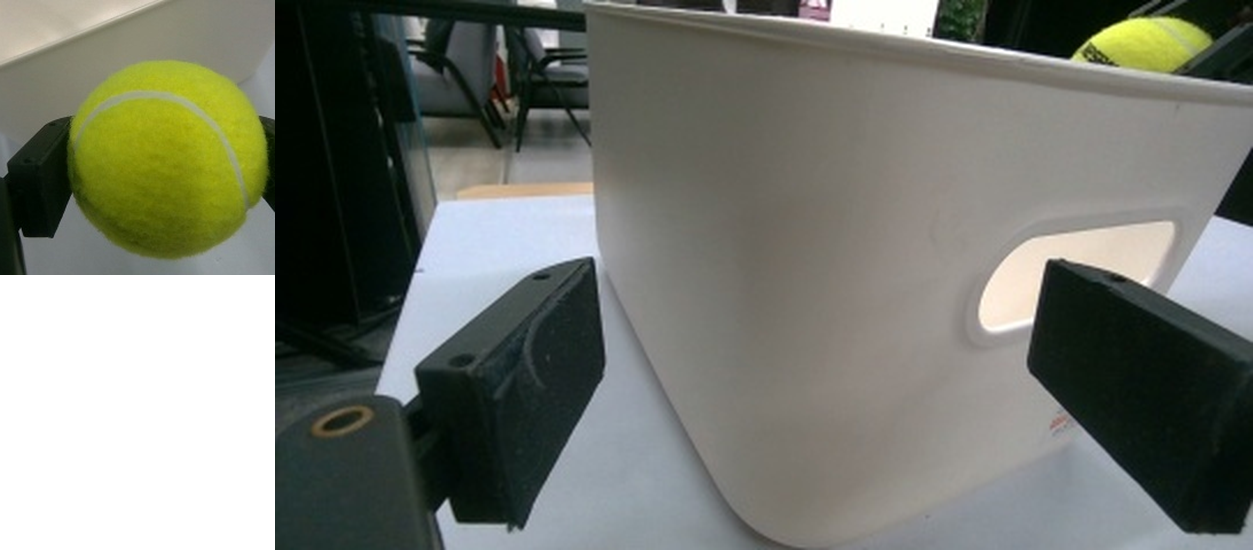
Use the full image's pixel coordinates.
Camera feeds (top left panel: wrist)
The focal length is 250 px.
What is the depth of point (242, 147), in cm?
7.3
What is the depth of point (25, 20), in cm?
27.1
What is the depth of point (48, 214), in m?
0.072
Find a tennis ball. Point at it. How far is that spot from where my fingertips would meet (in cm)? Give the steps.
Where the fingertips would meet: at (163, 151), depth ≈ 11.2 cm
Tennis ball: at (167, 156), depth ≈ 6.8 cm
Forward = object depth − fingertip depth = 6.8 − 11.2 = -4.4 cm
Right of the fingertips ≈ -0.2 cm
Down from the fingertips ≈ -0.1 cm
Straight-line distance = √(forward² + right² + down²) = √((-4.4)² + (-0.2)² + (-0.1)²) = 4.4 cm
